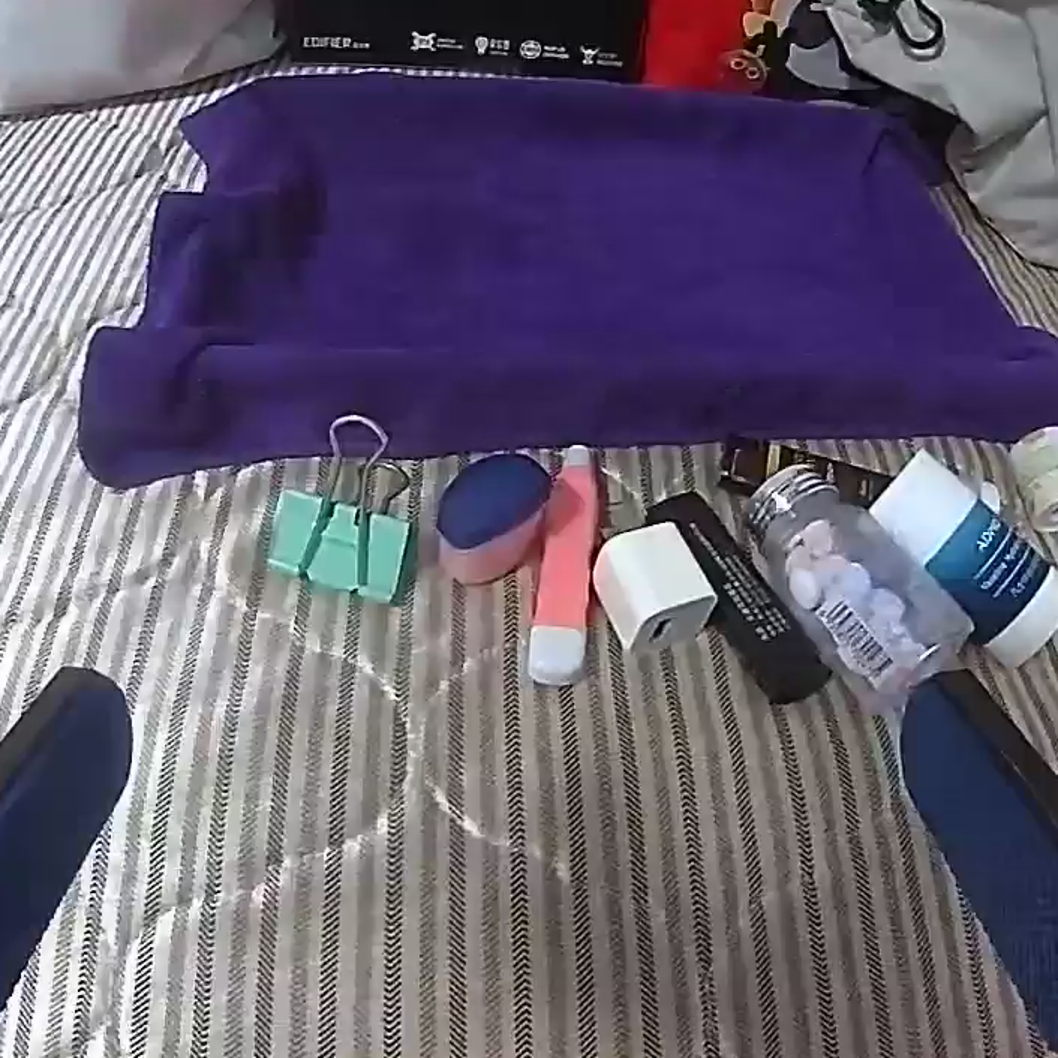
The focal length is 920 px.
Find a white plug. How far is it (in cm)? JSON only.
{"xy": [651, 589], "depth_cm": 25.8}
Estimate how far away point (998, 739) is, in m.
0.086
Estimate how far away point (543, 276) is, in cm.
38.5
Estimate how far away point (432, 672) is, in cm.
26.1
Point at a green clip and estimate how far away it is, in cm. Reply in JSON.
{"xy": [345, 538], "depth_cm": 27.6}
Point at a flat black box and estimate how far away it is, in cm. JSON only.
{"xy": [753, 597], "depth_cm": 27.6}
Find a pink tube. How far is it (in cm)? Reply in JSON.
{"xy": [568, 571], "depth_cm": 27.7}
